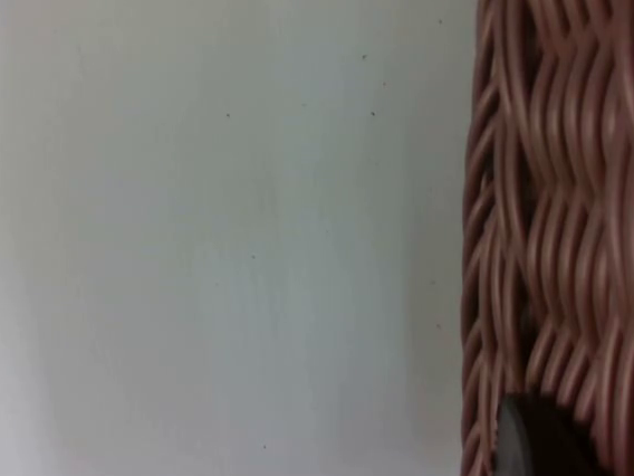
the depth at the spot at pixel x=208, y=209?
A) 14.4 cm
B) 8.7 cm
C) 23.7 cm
C
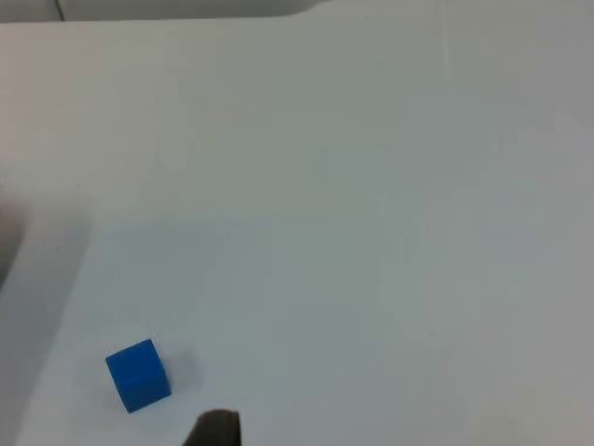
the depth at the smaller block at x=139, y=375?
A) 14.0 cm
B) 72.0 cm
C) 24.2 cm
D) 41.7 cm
D
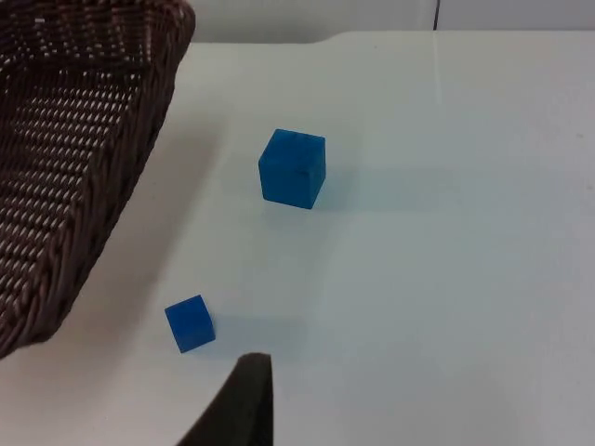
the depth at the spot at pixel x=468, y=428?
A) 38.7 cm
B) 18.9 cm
A
